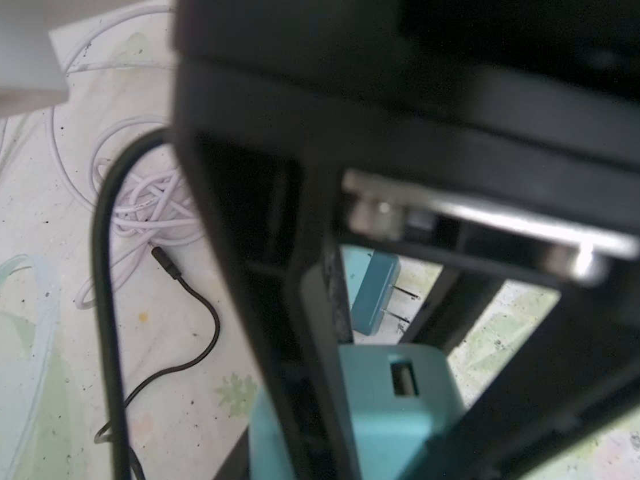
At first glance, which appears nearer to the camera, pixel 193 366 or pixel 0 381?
pixel 193 366

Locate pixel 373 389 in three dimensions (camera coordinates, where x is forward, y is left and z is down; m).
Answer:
(0.074, -0.011, 0.026)

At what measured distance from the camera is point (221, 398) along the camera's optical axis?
0.233 metres

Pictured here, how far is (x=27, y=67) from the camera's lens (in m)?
0.071

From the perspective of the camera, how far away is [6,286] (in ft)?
0.988

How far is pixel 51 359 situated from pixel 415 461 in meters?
0.282

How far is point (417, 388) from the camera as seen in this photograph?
74 millimetres

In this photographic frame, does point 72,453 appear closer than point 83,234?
Yes

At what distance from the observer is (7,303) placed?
297 mm

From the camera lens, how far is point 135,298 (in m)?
0.267

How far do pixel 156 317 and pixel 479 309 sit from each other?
223 mm

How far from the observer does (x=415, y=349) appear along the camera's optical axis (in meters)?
0.085

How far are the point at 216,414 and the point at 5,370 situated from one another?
0.158 meters

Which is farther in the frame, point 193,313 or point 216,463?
point 193,313

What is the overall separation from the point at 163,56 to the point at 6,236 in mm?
170

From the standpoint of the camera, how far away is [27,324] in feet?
0.943

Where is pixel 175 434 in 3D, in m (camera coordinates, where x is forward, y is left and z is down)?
(0.237, 0.081, 0.104)
